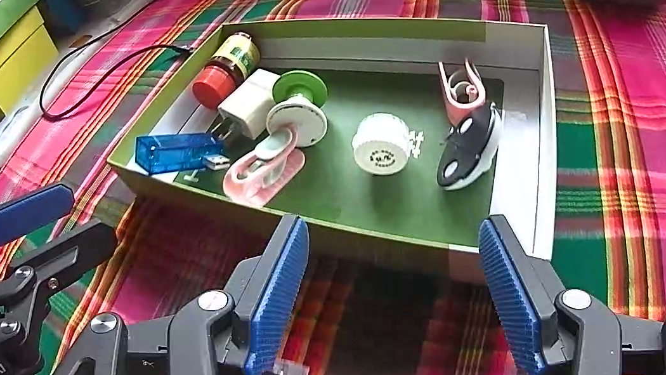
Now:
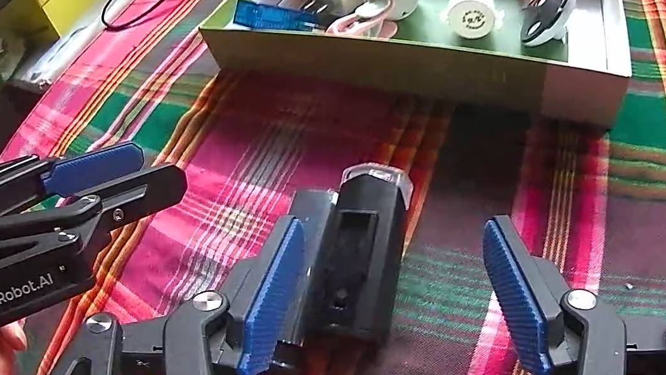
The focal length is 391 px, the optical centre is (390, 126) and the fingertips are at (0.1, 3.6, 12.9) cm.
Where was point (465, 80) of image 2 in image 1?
[365, 252]
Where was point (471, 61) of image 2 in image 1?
[365, 242]
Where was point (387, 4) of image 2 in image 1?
[289, 139]
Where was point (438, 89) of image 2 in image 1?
[340, 253]
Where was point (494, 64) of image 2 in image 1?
[393, 245]
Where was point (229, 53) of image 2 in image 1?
[137, 187]
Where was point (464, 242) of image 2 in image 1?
out of view
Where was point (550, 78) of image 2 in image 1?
[454, 261]
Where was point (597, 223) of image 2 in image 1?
out of view
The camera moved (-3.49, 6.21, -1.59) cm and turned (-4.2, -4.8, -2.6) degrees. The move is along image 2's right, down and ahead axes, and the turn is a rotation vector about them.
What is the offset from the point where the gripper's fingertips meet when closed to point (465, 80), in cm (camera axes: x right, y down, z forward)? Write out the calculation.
Match in image 1: (365, 252)
Lens distortion: small
Without the rotation = (365, 252) rotated by (4.2, 4.8, 2.6) degrees = (393, 220)
Disparity in y = 220 - 80 = 140 px
Pixels from centre = 220 - 126 = 94 px
Depth = (focal length * move down - pixels from centre * move ahead) / disparity = (391 * 6.21 - 94 * (-1.59)) / 140 = (2428.11 - (-149.46)) / 140 = 2577.57 / 140 = 18.4 cm
Right of the camera = (x - centre x) * depth / focal length = (465 - 390) * 18.4 / 391 = 3.5 cm
Down from the camera = (y - centre y) * depth / focal length = (80 - 126) * 18.4 / 391 = -2.2 cm
Offset = (right, down, depth) - fingertips = (3.5, -2.2, 18.4) - (0.1, 3.6, 12.9) = (3.4, -5.8, 5.5) cm
Between the fingers? no
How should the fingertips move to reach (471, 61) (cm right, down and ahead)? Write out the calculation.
Match in image 1: (365, 242)
Lens distortion: small
Without the rotation = (365, 242) rotated by (4.2, 4.8, 2.6) degrees = (393, 211)
Disparity in y = 211 - 61 = 150 px
Pixels from centre = 211 - 126 = 85 px
Depth = (focal length * move down - pixels from centre * move ahead) / disparity = (391 * 6.21 - 85 * (-1.59)) / 150 = (2428.11 - (-135.15)) / 150 = 2563.26 / 150 = 17.1 cm
Right of the camera = (x - centre x) * depth / focal length = (471 - 390) * 17.1 / 391 = 3.5 cm
Down from the camera = (y - centre y) * depth / focal length = (61 - 126) * 17.1 / 391 = -2.8 cm
Offset = (right, down, depth) - fingertips = (3.5, -2.8, 17.1) - (0.1, 3.6, 12.9) = (3.4, -6.4, 4.2) cm
Between the fingers? no
